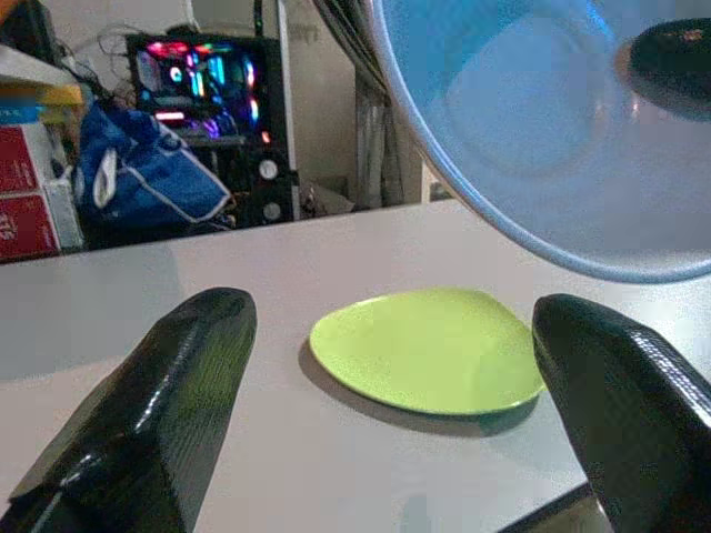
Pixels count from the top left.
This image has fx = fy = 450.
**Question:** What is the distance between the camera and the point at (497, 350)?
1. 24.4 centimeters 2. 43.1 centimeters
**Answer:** 2.

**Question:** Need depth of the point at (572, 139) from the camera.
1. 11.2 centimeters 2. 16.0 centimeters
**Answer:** 2.

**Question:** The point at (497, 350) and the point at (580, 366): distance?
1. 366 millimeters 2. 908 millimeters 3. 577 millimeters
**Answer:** 1.

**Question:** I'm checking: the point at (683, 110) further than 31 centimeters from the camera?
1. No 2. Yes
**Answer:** 1.

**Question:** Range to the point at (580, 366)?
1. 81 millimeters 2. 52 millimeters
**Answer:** 1.

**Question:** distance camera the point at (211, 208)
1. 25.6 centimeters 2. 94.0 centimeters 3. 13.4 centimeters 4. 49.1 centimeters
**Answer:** 2.

